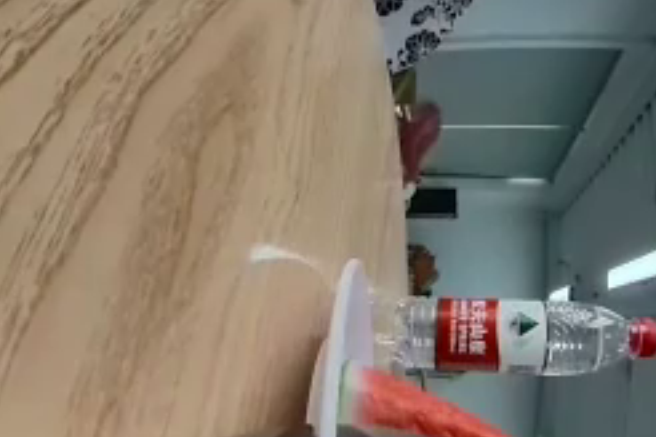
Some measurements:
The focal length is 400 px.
### gripper aperture needed for the label at (481,334)?
5.4 cm

### What is the distance between the camera and the label at (481,334)?
29.0 cm

